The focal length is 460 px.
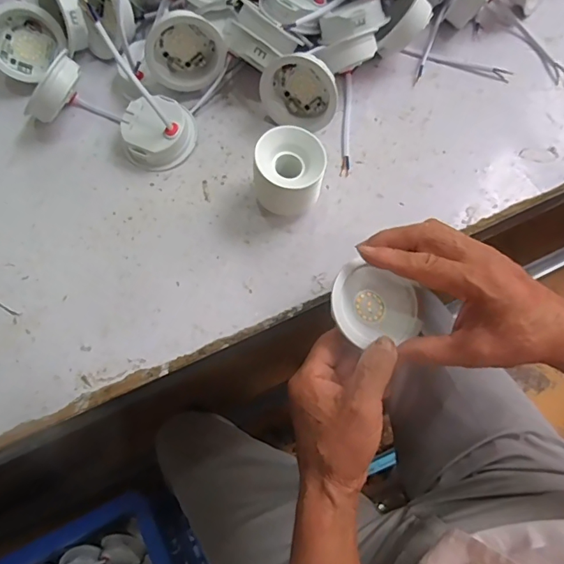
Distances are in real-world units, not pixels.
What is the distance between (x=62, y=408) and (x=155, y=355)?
0.080 meters

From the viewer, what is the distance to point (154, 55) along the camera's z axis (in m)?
0.425

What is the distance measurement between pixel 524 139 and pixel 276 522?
451 millimetres

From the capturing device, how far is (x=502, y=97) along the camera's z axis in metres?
0.453

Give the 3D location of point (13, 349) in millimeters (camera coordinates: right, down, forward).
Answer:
(-220, 55, 378)

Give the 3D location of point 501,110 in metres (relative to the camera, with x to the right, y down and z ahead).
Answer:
(0.212, -0.165, 0.447)

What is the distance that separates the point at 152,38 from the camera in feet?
1.365

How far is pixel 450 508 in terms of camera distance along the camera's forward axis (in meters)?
0.454

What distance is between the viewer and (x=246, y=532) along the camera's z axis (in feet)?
1.562

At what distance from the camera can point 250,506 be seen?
1.634ft

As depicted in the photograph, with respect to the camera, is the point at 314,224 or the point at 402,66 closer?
the point at 314,224

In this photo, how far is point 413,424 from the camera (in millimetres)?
539

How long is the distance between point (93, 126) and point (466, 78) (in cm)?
37.1

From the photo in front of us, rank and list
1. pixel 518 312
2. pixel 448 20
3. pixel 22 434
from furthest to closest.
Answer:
pixel 448 20 → pixel 22 434 → pixel 518 312

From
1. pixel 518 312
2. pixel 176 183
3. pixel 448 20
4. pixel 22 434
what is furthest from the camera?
pixel 448 20

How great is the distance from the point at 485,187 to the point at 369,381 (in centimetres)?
22.8

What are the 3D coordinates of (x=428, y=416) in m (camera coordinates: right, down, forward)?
(0.167, 0.153, 0.527)

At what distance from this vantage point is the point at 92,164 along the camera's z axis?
1.432ft

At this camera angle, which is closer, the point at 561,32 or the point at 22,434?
the point at 22,434

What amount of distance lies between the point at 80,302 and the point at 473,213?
1.144 feet

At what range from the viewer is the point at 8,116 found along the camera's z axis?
0.462 m

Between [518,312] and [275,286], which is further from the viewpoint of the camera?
[275,286]

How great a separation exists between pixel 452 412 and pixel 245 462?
24.5cm
